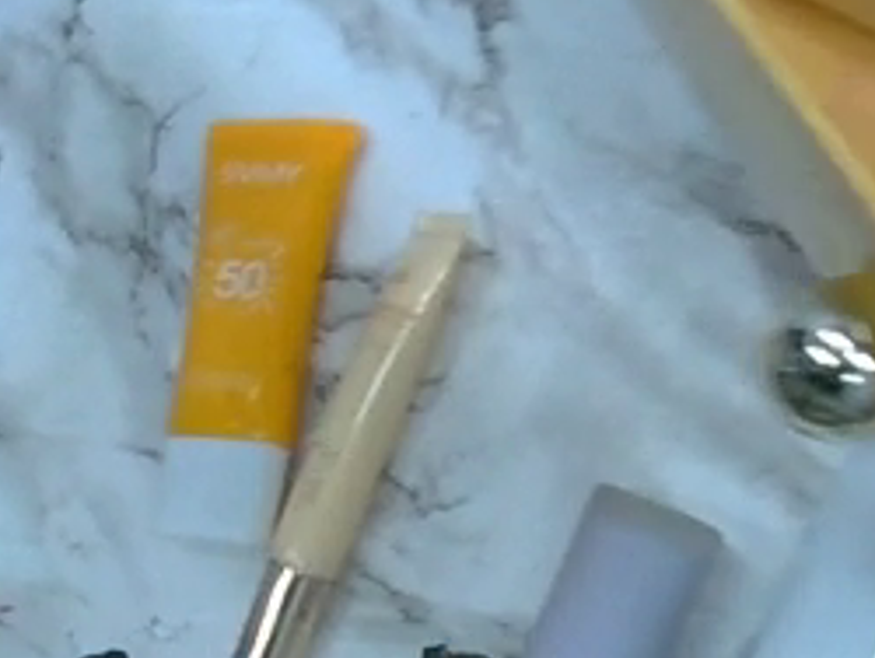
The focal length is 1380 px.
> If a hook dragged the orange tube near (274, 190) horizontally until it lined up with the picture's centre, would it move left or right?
right
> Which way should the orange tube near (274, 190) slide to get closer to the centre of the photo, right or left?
right
